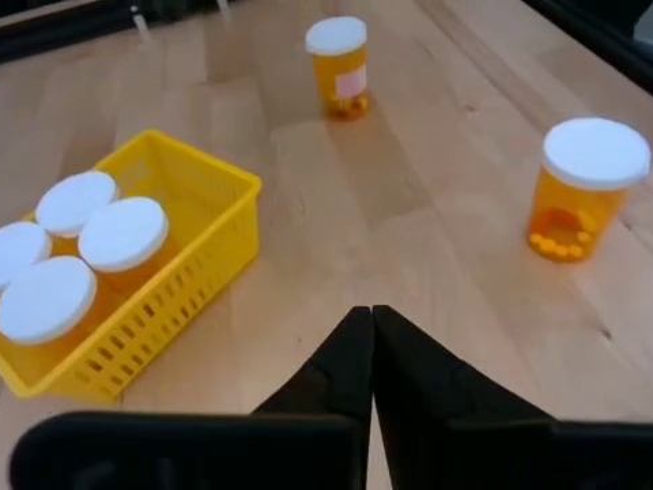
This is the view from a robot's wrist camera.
In the photo, the white cap at (11, 249) appears, relative to the basket at (206, 191), more to the left.
For the pill bottle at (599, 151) to get to the white cap at (11, 249), it must be dragged across the image to the left.
Along the image's vertical axis, the white cap at (11, 249) is displaced from the pill bottle in this direction: down.
